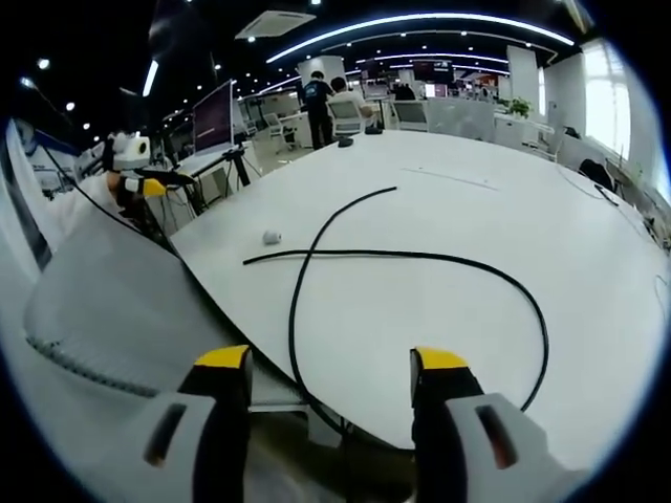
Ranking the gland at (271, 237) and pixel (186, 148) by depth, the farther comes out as pixel (186, 148).
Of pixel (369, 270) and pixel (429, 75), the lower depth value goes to pixel (369, 270).
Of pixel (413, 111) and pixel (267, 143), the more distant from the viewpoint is pixel (267, 143).
